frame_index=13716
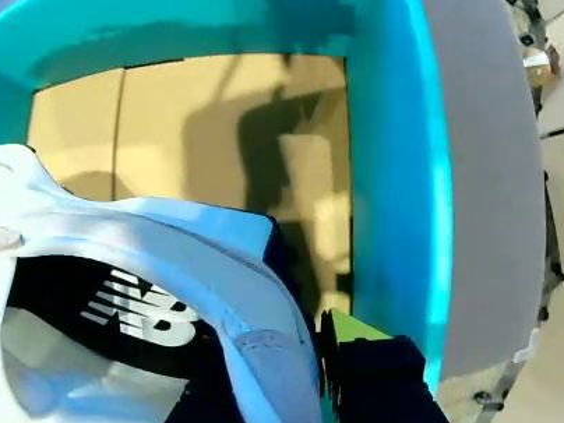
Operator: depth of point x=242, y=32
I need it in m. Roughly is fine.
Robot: About 0.20 meters.
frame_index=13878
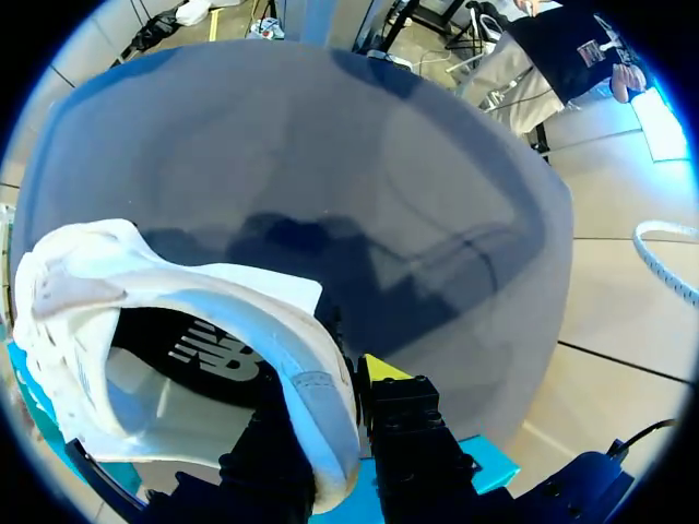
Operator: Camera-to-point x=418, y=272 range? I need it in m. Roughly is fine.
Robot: About 0.28 meters.
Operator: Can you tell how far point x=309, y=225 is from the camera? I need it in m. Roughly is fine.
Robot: About 0.25 meters.
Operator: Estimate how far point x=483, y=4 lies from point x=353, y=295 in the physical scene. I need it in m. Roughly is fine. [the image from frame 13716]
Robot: About 0.38 meters.
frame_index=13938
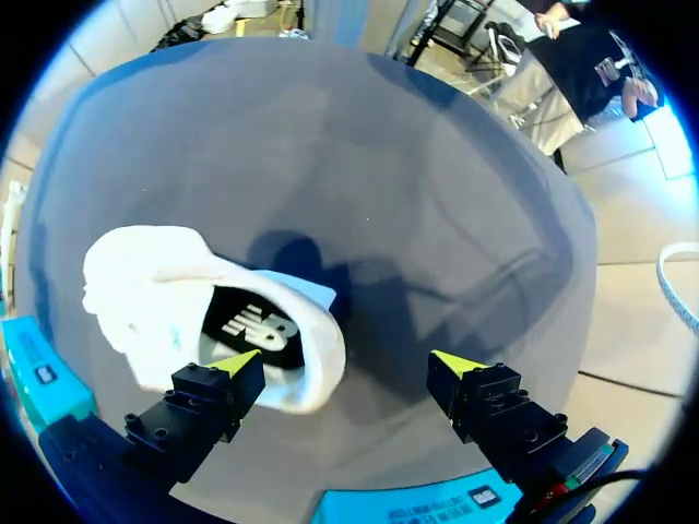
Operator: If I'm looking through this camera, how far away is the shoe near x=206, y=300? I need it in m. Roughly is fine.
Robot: About 0.11 meters.
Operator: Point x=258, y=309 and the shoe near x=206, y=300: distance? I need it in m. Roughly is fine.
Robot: About 0.06 meters.
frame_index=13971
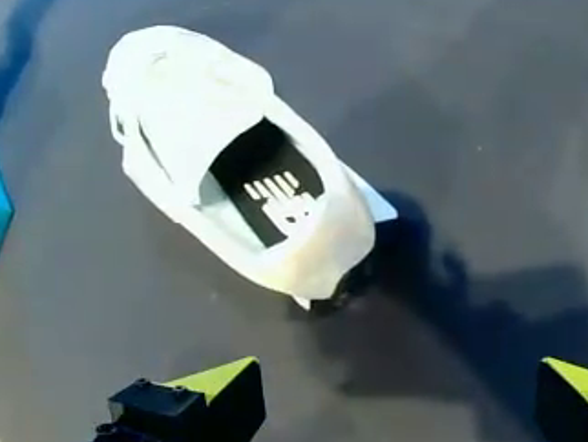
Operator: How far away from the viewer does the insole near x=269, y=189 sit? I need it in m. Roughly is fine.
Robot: About 0.25 meters.
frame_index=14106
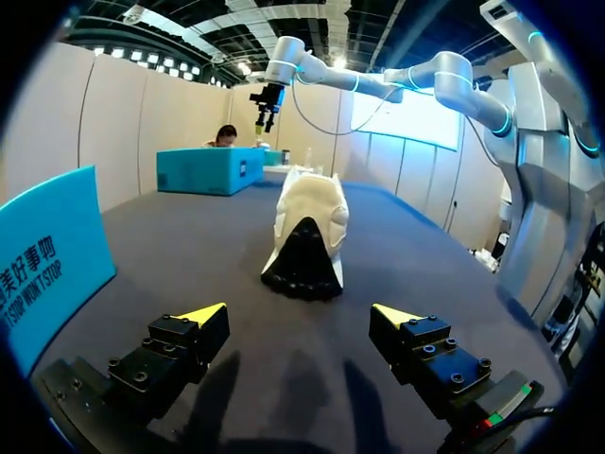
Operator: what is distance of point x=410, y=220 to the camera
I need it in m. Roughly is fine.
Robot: About 0.53 meters.
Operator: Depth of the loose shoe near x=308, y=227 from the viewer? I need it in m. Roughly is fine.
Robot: About 0.18 meters.
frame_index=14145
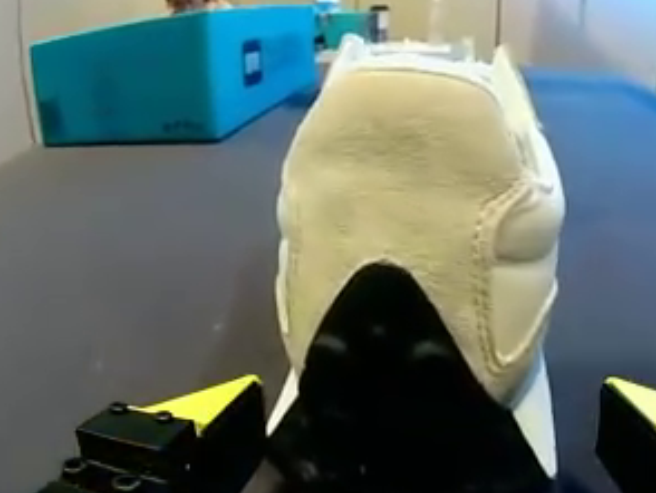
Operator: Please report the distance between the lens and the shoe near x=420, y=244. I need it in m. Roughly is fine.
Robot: About 0.09 meters.
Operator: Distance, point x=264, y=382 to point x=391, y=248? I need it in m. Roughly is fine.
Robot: About 0.12 meters.
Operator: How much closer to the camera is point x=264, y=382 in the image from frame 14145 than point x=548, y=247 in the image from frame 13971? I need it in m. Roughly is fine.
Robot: 0.05 meters.
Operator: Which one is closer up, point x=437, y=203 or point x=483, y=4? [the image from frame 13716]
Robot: Point x=437, y=203.
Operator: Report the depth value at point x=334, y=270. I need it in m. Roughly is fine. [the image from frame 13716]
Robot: About 0.24 meters.
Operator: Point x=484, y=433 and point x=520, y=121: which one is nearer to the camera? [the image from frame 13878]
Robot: Point x=484, y=433.
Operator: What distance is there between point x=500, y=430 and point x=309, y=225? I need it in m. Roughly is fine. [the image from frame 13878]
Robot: About 0.63 meters.
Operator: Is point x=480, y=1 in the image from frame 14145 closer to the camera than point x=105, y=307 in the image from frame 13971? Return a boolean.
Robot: False
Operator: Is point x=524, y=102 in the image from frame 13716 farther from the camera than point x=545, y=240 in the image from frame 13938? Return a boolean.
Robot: False
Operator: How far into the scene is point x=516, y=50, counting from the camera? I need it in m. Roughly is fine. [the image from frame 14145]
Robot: About 2.01 meters.
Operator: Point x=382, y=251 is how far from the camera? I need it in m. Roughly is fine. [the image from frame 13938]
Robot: About 0.23 meters.
